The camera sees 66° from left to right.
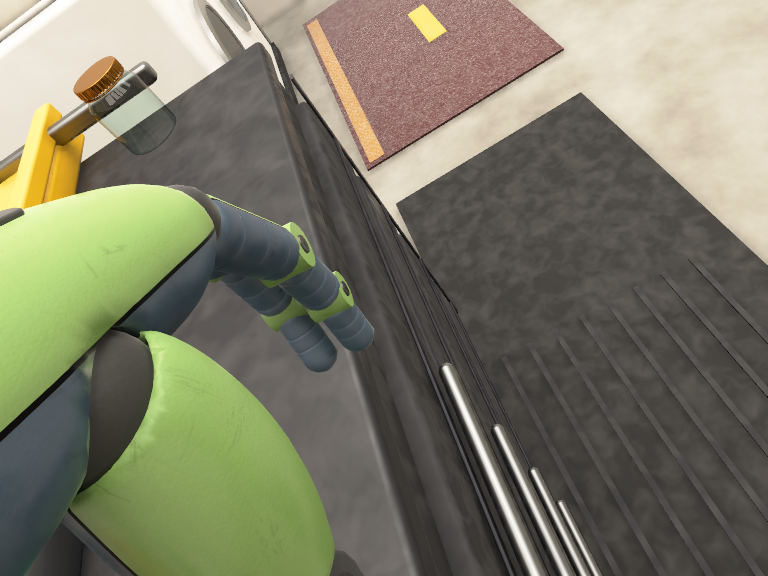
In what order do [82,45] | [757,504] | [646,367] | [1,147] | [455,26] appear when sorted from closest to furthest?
[757,504] → [646,367] → [82,45] → [1,147] → [455,26]

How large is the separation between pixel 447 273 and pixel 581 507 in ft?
2.33

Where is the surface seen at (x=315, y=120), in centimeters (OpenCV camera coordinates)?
(-10.0, -24.5, 85.7)

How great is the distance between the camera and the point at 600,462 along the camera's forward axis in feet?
3.85

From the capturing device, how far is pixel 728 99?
5.078ft

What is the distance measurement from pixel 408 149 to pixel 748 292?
1.18 m

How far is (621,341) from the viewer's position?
1298 mm

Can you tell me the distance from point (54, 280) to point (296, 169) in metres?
0.56

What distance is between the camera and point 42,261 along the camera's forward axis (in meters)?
0.07

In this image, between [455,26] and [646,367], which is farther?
[455,26]

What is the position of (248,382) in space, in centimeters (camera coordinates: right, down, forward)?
(-11.0, 7.7, 47.7)

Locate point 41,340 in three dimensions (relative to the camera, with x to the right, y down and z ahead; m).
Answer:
(-0.038, 0.006, 0.066)

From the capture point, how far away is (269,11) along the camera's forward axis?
125.70 inches

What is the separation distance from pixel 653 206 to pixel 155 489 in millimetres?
1558

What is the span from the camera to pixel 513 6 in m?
2.22

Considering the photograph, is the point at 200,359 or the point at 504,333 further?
the point at 504,333

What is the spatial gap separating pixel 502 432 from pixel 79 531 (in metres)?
0.66

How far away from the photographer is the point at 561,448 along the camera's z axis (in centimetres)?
123.0

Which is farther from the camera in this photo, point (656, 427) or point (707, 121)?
point (707, 121)

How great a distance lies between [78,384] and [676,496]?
1230 mm

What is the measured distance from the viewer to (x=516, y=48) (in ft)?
6.78

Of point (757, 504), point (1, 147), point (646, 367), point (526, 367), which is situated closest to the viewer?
point (757, 504)

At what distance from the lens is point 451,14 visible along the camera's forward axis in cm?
239.0
